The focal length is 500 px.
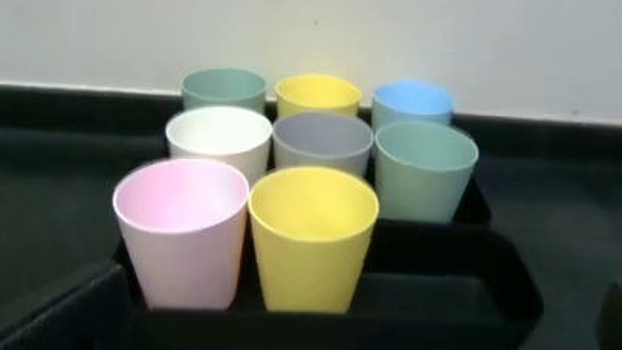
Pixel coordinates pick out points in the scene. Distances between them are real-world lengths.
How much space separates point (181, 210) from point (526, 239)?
11.11 inches

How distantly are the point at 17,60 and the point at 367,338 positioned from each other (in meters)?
0.428

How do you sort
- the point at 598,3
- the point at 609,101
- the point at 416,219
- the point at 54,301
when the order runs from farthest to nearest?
1. the point at 609,101
2. the point at 598,3
3. the point at 416,219
4. the point at 54,301

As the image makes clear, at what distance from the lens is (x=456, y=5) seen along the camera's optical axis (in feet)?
1.487

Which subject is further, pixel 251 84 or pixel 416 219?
pixel 251 84

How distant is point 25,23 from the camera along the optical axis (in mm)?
470

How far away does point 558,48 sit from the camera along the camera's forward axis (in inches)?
18.65

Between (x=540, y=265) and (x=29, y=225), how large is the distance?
1.304 ft

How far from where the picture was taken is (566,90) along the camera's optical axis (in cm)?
49.6

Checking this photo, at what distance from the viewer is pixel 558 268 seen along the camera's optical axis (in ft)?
1.251

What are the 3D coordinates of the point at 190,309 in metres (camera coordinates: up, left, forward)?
(-0.071, 0.063, 0.269)

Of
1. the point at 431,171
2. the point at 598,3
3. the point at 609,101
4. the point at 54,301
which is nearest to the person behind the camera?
the point at 54,301

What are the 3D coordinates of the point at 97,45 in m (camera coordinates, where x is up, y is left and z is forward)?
(0.125, 0.204, 0.478)

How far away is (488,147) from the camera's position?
0.510 meters

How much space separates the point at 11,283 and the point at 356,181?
0.239 m

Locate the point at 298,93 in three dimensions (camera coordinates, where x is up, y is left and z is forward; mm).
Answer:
(74, 10, 447)

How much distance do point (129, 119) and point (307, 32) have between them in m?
0.200

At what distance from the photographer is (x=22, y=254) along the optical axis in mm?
366

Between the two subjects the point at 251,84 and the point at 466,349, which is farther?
the point at 251,84

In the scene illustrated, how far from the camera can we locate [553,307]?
0.345 m

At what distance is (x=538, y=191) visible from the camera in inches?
18.75

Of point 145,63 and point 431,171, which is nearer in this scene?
point 431,171

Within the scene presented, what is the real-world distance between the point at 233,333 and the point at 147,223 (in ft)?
0.270
